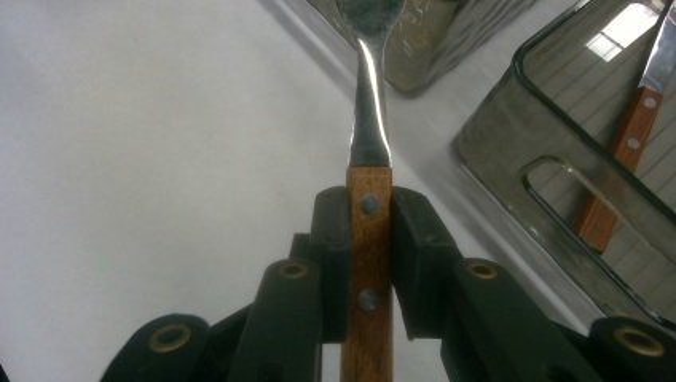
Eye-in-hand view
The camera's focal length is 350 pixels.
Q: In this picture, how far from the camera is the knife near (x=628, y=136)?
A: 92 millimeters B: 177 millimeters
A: B
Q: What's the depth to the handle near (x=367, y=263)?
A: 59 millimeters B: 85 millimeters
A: B
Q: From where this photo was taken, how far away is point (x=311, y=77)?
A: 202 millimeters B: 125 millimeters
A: A
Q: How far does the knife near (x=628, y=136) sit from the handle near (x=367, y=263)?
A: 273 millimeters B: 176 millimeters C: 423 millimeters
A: B
